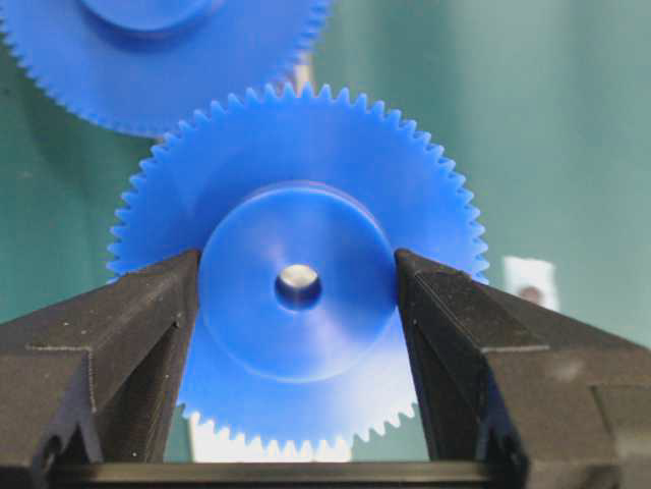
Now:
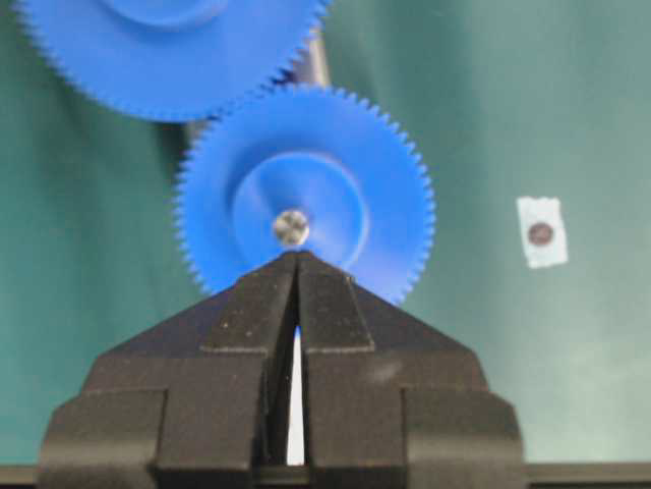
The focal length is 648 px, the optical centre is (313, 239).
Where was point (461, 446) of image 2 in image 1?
on the gripper
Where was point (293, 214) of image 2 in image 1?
moved
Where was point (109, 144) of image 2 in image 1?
[74, 155]
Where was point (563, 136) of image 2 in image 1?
[560, 196]
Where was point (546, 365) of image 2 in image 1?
hidden
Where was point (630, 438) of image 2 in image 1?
out of view
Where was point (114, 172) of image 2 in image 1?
[75, 186]
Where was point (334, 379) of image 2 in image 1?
on the gripper
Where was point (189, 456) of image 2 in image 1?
on the gripper
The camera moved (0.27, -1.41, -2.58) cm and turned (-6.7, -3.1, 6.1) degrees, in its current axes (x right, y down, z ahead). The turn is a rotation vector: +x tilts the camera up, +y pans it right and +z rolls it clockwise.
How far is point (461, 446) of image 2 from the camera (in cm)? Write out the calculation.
Same point in image 1: it moves with the camera, so can't triangulate
Depth: about 7.7 cm
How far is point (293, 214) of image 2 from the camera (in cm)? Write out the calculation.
Same point in image 1: it moved, so can't triangulate
Depth: about 22.0 cm
